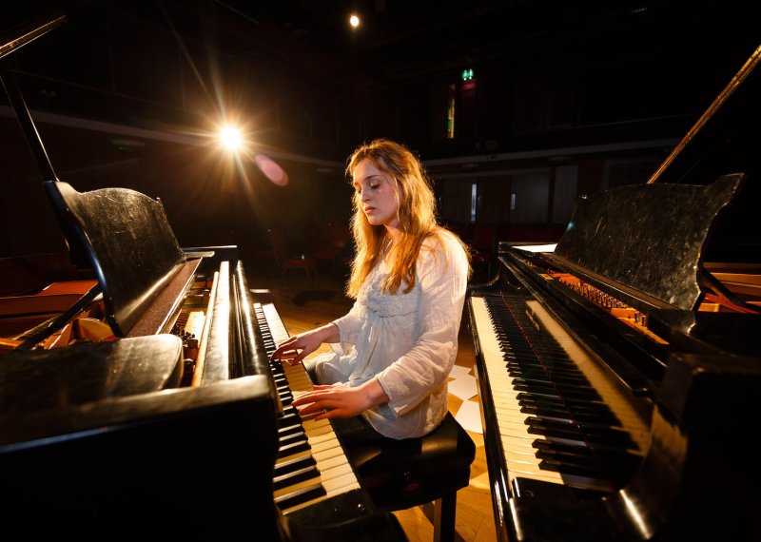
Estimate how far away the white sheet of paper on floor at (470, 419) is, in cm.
288.5
